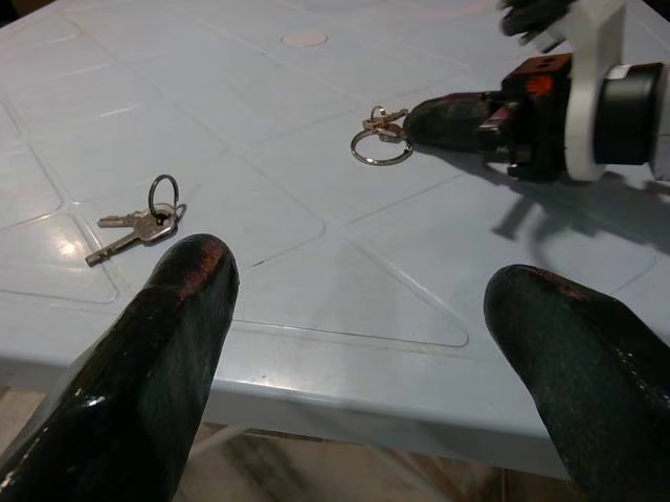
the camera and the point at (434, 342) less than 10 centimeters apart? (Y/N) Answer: N.
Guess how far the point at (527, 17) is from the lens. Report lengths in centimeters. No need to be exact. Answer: I'd say 19 centimeters.
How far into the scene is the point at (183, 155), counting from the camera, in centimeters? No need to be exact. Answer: About 30 centimeters.
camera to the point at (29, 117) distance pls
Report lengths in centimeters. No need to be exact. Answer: Maybe 35 centimeters.
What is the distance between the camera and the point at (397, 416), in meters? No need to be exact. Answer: Somewhere near 0.17 meters.
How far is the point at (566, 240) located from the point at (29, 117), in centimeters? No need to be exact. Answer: About 41 centimeters apart.
